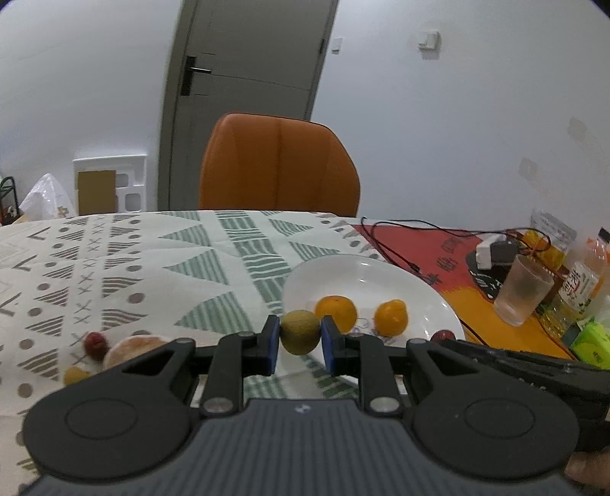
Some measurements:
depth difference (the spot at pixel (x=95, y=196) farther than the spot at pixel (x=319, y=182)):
45.2 centimetres.
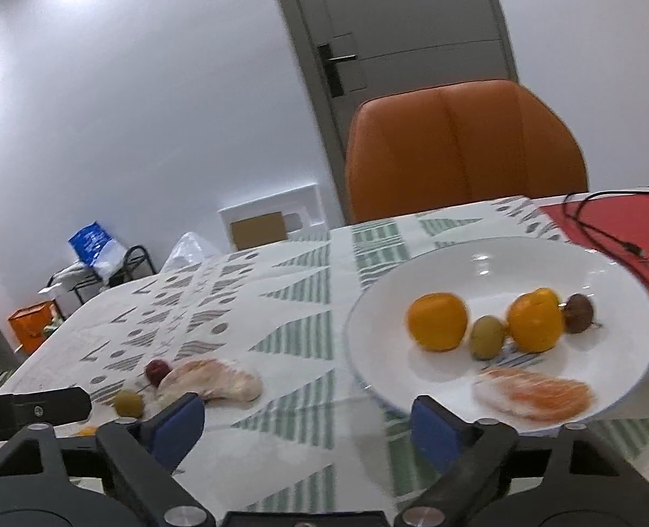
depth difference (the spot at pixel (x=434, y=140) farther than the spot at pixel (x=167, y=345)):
34.2 centimetres.
